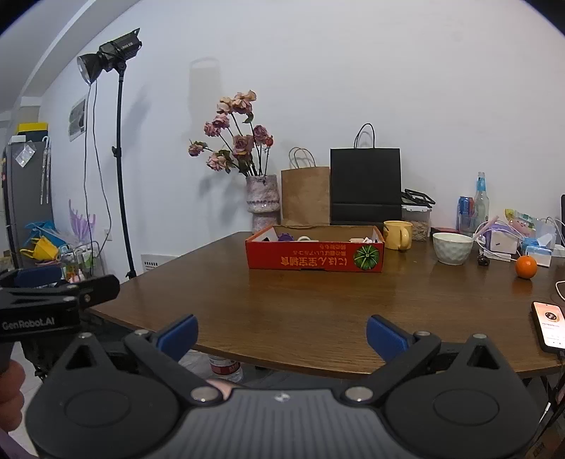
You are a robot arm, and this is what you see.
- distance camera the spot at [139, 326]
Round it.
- 0.39 m
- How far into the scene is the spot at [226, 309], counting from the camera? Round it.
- 0.45 m
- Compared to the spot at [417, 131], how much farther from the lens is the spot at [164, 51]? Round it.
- 0.25 m
